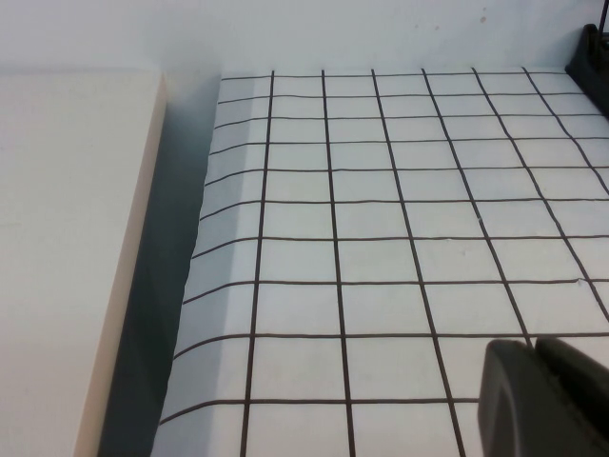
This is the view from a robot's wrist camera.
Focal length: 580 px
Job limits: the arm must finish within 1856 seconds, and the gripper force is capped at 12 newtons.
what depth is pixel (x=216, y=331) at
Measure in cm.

35.4

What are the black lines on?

A white surface

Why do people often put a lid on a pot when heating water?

A lid keeps heat and steam in, so the water boils sooner.

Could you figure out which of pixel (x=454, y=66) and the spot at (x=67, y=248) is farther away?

pixel (x=454, y=66)

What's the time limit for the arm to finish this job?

1856 seconds

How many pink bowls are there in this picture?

There are no pink bowls in view.

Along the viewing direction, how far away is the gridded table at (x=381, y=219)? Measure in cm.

43.6

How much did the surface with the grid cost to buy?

I can't tell its price from a photo.

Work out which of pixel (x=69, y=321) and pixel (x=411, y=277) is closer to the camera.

pixel (x=69, y=321)

